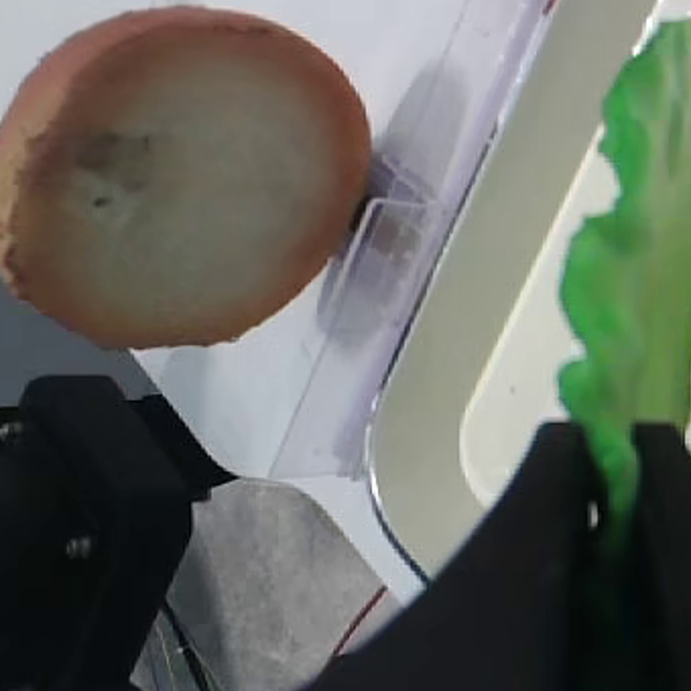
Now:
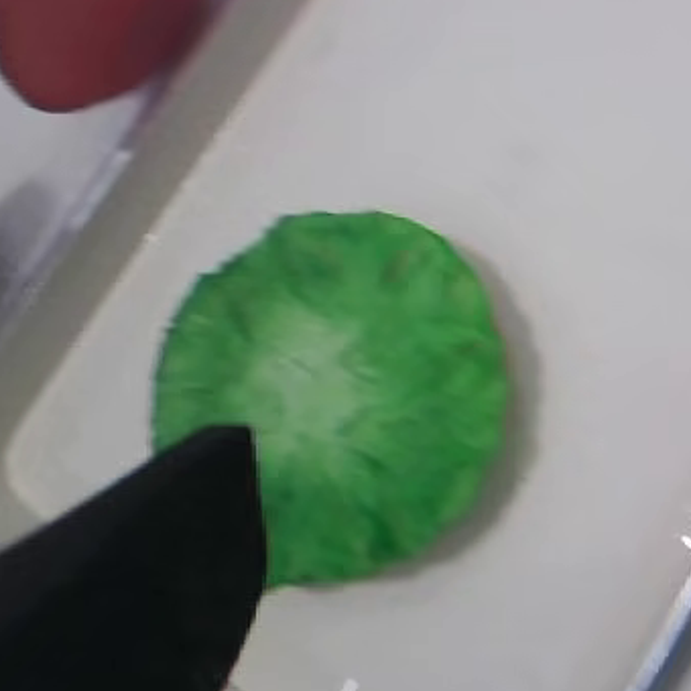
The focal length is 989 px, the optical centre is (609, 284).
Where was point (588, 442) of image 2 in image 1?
out of view
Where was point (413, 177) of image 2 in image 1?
out of view
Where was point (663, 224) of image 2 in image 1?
out of view
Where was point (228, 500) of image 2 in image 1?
on the gripper
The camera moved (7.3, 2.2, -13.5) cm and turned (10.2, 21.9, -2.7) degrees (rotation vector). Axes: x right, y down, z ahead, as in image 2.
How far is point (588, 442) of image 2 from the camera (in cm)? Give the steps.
In image 1: out of view, so can't triangulate
Depth ≈ 30.7 cm
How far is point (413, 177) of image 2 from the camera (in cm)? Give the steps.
In image 1: out of view, so can't triangulate
Depth ≈ 34.6 cm
